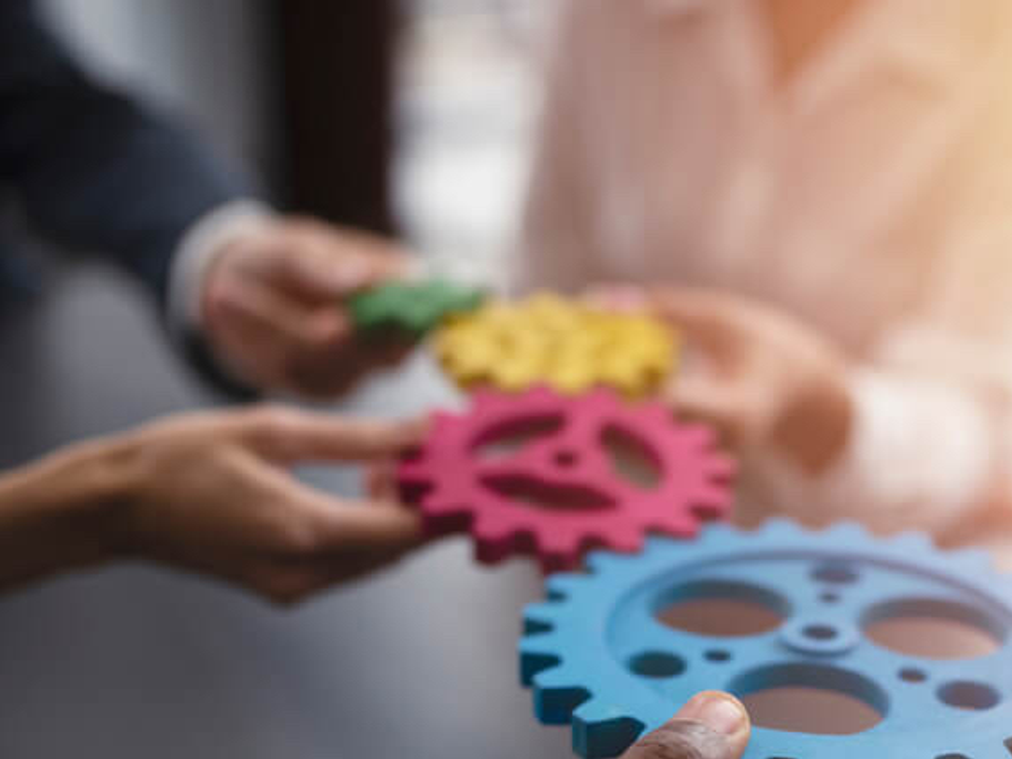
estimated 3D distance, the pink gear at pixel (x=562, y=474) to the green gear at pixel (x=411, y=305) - 6.7 in
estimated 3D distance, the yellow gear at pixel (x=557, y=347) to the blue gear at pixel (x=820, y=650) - 8.7 in
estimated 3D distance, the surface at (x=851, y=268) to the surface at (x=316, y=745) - 14.1 in
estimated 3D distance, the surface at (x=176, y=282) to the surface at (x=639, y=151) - 8.8 in
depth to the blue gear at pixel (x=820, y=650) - 16.7 in
